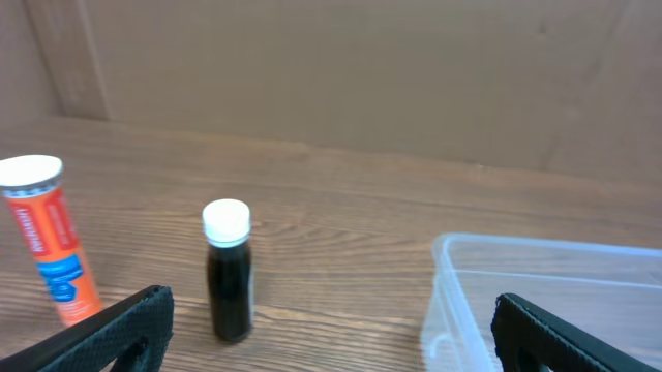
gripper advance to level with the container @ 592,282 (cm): 13.6
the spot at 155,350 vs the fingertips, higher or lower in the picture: lower
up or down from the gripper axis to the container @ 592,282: down
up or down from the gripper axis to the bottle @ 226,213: down
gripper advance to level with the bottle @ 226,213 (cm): 12.5
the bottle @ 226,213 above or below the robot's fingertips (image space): above
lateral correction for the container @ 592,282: right
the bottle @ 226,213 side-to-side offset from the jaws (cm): left by 7.1
